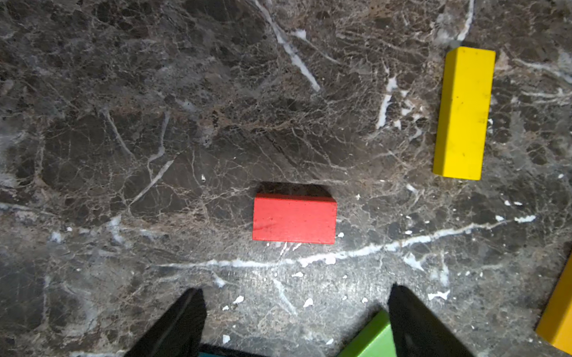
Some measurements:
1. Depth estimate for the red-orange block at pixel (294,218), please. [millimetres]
~183 millimetres
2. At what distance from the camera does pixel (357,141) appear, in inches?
~7.5 inches
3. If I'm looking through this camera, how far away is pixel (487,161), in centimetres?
~19.4 centimetres
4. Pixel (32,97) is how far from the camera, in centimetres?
~18.2 centimetres
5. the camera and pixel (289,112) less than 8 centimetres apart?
no
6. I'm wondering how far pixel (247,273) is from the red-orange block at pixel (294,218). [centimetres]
~5.8 centimetres
